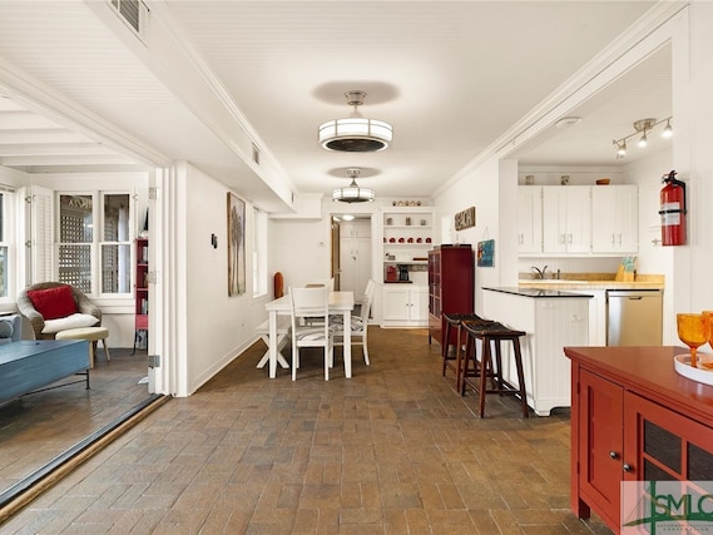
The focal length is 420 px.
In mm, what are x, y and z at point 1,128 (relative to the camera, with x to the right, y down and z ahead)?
(-3130, -1227, 3673)

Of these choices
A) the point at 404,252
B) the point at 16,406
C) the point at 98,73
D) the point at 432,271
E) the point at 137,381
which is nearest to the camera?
the point at 98,73

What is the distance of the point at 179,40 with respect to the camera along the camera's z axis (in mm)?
2530

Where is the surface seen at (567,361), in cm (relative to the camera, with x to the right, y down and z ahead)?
(170, 76, 345)

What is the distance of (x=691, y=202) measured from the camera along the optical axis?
2.17 meters

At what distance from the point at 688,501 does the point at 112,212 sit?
6.63 m

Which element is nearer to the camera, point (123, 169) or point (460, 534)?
point (460, 534)

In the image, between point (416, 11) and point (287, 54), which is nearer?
point (416, 11)

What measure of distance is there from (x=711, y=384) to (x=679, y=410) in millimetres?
147

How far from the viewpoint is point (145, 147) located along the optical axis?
3.40 metres

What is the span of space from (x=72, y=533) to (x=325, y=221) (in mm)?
6996

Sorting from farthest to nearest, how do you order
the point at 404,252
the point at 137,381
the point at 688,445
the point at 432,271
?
the point at 404,252, the point at 432,271, the point at 137,381, the point at 688,445

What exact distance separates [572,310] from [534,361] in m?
0.52

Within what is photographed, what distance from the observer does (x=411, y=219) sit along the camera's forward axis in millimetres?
8609

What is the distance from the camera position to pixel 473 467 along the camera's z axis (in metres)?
2.52

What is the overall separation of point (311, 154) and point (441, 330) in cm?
295

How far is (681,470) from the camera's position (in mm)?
1337

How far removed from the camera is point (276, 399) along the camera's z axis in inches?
150

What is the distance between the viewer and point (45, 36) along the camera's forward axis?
5.93 feet

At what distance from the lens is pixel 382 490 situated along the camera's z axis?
2261 mm

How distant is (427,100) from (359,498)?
120 inches

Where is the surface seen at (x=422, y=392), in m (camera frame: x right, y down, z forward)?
(0.63, 1.19, 4.03)

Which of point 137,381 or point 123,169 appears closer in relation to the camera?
point 137,381
